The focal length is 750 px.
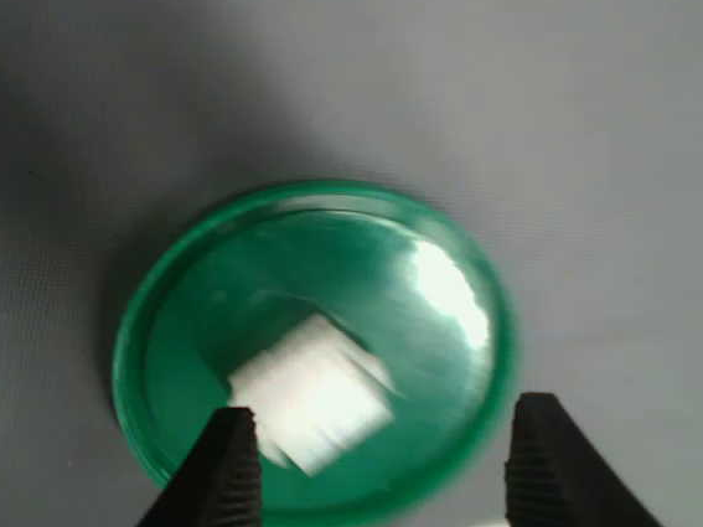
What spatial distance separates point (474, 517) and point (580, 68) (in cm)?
11.5

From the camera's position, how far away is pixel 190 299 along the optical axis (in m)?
0.162

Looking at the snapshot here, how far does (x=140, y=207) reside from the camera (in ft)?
0.506

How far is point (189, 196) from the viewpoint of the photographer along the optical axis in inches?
6.08

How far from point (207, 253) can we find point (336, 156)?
0.034m

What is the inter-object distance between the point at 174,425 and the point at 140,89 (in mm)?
76

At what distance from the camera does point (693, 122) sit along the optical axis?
16.2 centimetres

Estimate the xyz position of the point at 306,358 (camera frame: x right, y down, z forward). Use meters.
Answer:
(-0.010, 0.022, 0.170)

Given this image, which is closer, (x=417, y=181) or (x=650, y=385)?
(x=417, y=181)

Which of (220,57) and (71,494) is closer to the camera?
(220,57)

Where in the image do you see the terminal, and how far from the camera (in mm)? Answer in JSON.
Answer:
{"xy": [311, 392], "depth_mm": 173}

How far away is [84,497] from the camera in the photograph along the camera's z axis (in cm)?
18.0

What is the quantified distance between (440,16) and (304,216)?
1.90 inches

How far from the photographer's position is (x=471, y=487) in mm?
194

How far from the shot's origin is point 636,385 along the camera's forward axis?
18.9cm

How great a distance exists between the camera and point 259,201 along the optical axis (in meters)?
0.155

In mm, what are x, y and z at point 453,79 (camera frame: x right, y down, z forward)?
(20, -37, 152)

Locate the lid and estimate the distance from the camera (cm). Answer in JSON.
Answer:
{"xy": [444, 471], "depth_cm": 18.8}
